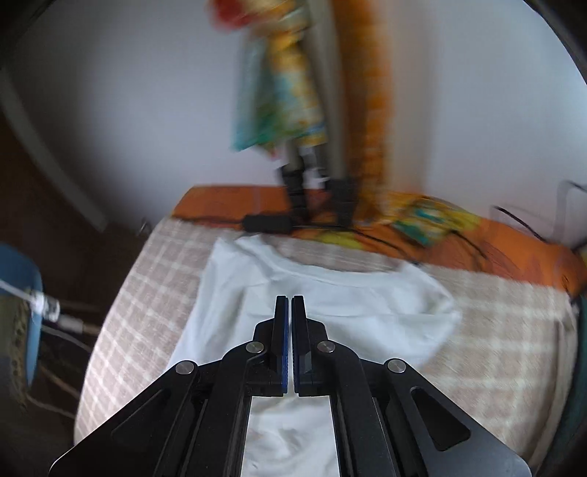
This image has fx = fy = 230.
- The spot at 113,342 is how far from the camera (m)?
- Approximately 0.244 m.
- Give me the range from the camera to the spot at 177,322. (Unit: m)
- 0.234 m or so.
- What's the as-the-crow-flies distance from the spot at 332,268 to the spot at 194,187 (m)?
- Somewhere around 0.306 m.
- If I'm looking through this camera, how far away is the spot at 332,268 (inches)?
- Close to 8.5 in.
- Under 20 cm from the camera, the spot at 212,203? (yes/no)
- No
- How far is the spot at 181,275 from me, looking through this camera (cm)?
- 27.5 cm, roughly.
